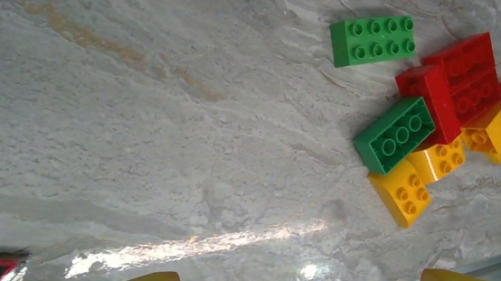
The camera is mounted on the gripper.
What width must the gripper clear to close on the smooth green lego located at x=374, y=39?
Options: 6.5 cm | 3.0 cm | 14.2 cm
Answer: 3.0 cm
